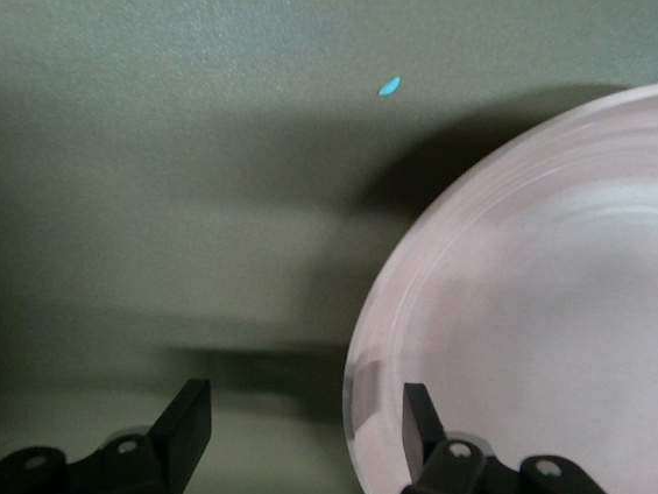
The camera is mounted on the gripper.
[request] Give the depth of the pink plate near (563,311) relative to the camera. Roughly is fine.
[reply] 16 centimetres
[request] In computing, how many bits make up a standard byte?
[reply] A standard byte is made up of eight bits.
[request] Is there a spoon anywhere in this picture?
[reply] No, there isn't.
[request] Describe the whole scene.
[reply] A pale pink round dish, cut off by the edge of the frame, sits on a plain grey-green surface and casts dark shadows. A tiny bright blue piece lies on the surface nearby. Two black gripper fingers reach in from the bottom, one of them overlapping the dish.
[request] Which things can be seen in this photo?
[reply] A pink plate, a small blue piece, black gripper fingers
